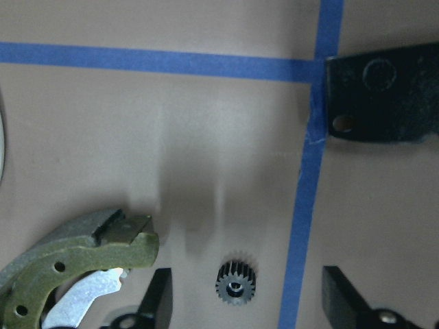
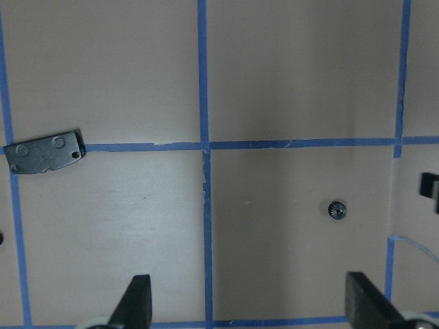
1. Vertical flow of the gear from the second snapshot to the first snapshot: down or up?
down
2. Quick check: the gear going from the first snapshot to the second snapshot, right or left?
right
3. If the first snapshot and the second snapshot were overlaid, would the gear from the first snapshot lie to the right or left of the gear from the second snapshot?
left
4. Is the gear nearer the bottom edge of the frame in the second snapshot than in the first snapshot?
no
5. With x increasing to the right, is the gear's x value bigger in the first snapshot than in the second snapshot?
no
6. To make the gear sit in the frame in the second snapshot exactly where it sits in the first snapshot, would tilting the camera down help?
no
